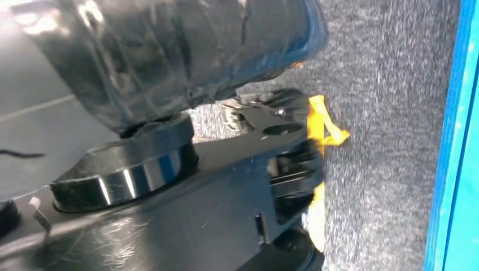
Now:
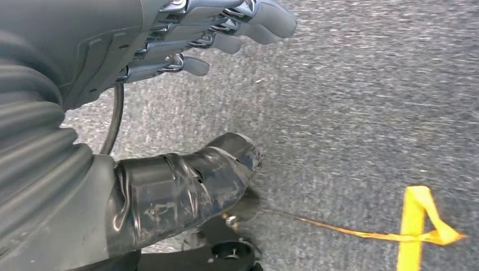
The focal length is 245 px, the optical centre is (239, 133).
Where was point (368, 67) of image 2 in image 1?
out of view
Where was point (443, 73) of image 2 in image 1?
out of view
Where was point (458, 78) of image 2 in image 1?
out of view
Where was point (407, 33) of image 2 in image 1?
out of view
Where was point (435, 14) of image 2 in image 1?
out of view
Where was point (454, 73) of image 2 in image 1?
out of view
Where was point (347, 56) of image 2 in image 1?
out of view
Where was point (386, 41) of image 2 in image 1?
out of view
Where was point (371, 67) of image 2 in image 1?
out of view
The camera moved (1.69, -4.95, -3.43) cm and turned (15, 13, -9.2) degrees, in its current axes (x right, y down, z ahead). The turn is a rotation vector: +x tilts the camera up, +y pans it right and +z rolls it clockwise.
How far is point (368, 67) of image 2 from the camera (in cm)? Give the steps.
Same point in image 1: out of view, so can't triangulate
Depth ≈ 21.3 cm
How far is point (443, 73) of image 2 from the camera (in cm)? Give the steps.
Same point in image 1: out of view, so can't triangulate
Depth ≈ 20.7 cm
